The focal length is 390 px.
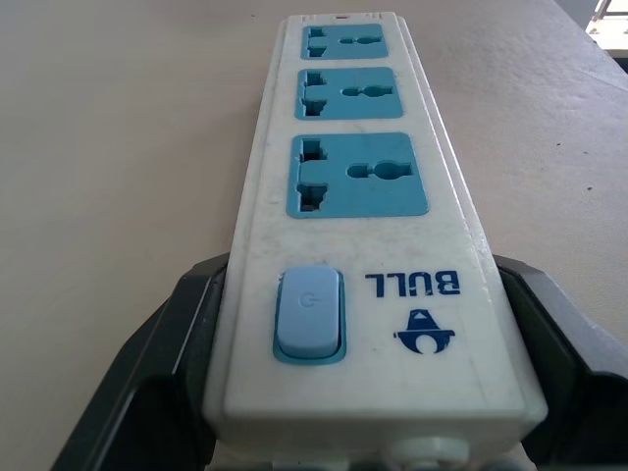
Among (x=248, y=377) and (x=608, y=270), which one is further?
(x=608, y=270)

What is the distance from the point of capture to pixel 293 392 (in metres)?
0.061

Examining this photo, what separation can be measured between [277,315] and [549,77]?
0.215m

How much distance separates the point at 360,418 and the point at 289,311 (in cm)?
2.1

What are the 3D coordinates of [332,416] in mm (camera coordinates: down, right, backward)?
(28, 3, -60)

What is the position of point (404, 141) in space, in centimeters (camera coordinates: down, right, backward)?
(-2.5, 2.4, -10.3)

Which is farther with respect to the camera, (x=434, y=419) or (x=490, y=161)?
(x=490, y=161)

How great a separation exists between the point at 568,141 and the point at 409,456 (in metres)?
0.161

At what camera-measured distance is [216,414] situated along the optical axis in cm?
6.1

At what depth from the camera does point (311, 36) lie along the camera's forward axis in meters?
0.164

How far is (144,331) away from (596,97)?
22.7 cm

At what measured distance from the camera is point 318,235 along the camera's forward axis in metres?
0.082

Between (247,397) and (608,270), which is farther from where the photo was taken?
(608,270)

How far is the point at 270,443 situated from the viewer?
0.066 metres

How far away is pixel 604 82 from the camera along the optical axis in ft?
0.657

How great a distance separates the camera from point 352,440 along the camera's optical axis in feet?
0.213

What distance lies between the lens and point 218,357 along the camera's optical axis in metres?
0.068
